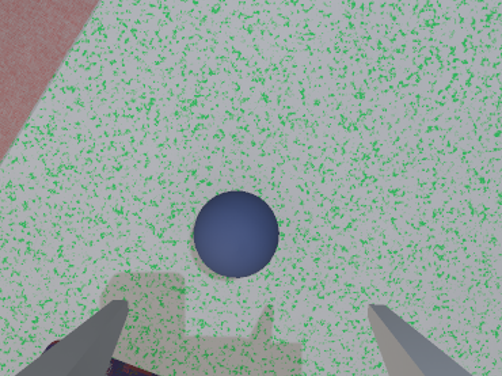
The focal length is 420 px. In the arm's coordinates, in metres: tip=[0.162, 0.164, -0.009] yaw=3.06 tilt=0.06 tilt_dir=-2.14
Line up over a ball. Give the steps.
Ball: at (236, 234)
Where the gripper would land: (243, 222)
Gap right in the image ~ -0.004 m
Gap up in the image ~ -0.005 m
Image right, in the arm's axes = (cos(yaw), sin(yaw)) = (cos(3.06), sin(3.06)) = (-0.997, 0.082)
Image up, in the arm's axes = (-sin(yaw), cos(yaw)) = (-0.082, -0.997)
Move = gap right * image right + gap up * image up = -0.004 * (-0.997, 0.082) + (-0.005) * (-0.082, -0.997) = (0.004, 0.005) m
New position = tip + move = (0.162, 0.164) + (0.004, 0.005) = (0.166, 0.169) m
Distance to move = sqrt(0.004**2 + 0.005**2) = 0.006 m
Lined up to begin with (within 0.02 m)? 0.006 < 0.02, so yes
